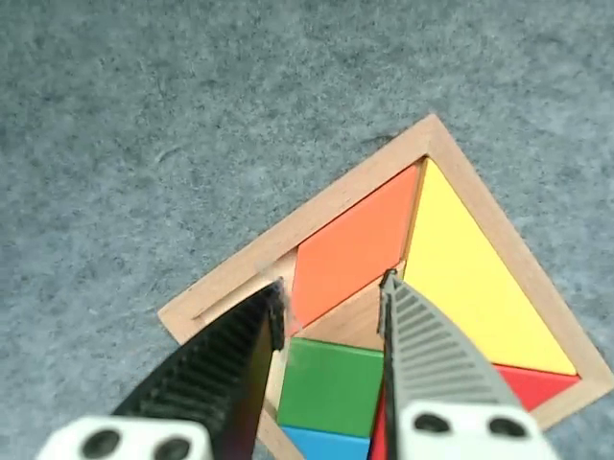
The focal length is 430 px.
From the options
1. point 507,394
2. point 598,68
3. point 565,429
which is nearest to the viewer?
point 507,394

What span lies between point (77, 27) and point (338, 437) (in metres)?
0.175

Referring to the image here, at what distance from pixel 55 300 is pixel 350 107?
0.133 metres

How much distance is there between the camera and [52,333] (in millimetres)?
170

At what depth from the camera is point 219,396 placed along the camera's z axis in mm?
87

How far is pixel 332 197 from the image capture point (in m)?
0.150

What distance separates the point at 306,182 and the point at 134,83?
0.070 m

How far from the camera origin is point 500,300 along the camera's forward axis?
0.501 ft

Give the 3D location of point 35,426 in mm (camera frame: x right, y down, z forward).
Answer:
(-110, 80, 177)

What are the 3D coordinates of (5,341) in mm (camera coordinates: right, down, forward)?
(-119, 44, 171)

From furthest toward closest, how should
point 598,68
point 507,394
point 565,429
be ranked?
point 565,429 → point 598,68 → point 507,394

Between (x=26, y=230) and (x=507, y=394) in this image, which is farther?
(x=26, y=230)

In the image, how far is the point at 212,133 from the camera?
6.13 inches

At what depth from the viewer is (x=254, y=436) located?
103 mm

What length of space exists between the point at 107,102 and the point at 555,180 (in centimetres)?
16.2

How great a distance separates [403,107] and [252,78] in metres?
0.054

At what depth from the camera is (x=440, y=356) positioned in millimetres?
92

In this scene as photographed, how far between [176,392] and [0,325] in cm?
12.6

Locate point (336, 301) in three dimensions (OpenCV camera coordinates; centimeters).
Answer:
(1.1, 2.5, 15.4)

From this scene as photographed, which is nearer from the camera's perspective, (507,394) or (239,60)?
(507,394)

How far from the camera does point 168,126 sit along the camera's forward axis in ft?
0.511

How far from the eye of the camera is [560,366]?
0.156m
